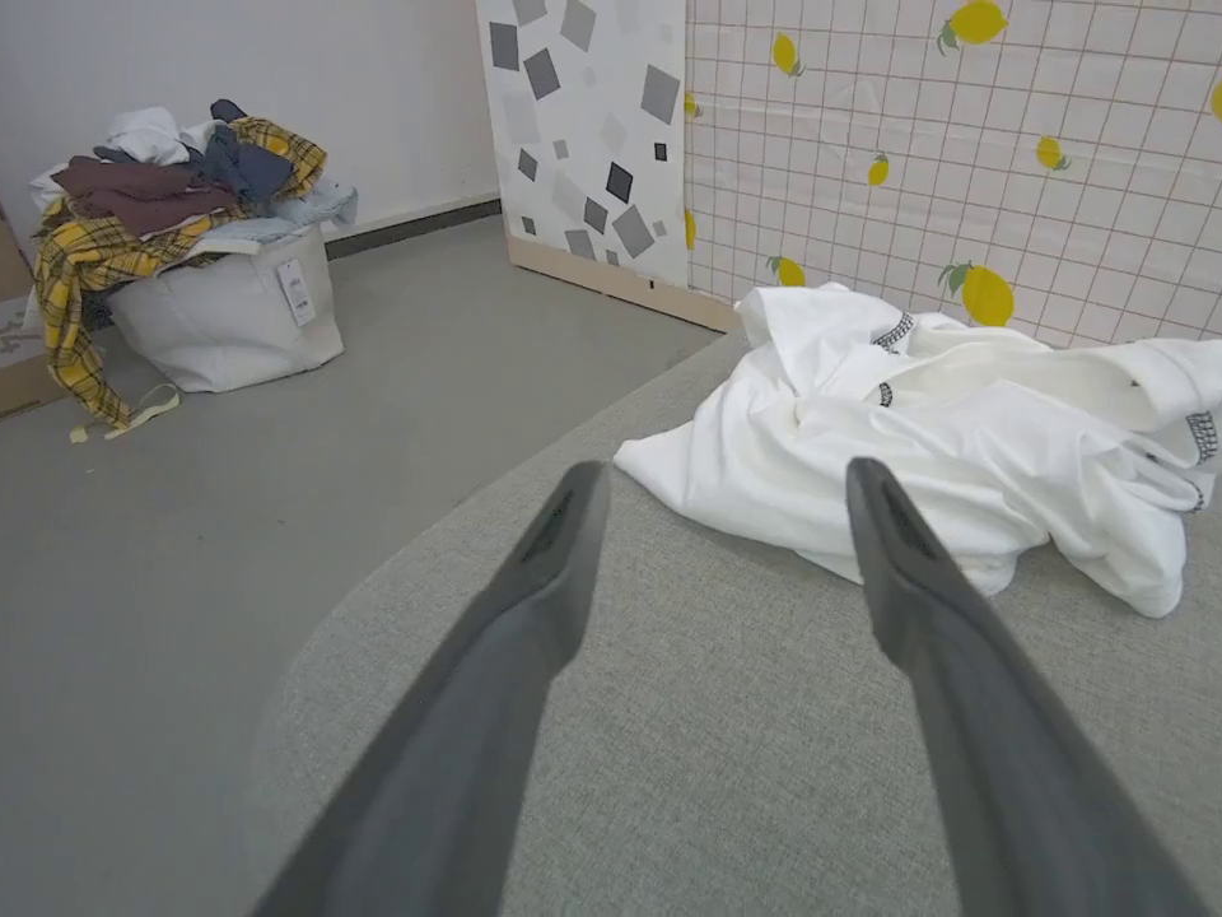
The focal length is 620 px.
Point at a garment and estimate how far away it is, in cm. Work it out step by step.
Position in the image: (141, 192)
Edges: (139, 236), (147, 164)
Size in the image = sqrt((147 - 139)^2 + (236 - 164)^2) = 72 px
Physical size ≈ 10.8 cm
Distance = focal length * physical size / size in the image = 620 * 10.8 / 72 = 93.0 cm
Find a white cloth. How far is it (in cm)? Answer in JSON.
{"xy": [1046, 443], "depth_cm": 22.4}
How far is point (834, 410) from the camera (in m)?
0.267
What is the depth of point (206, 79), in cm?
129.7
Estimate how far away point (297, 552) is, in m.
0.831
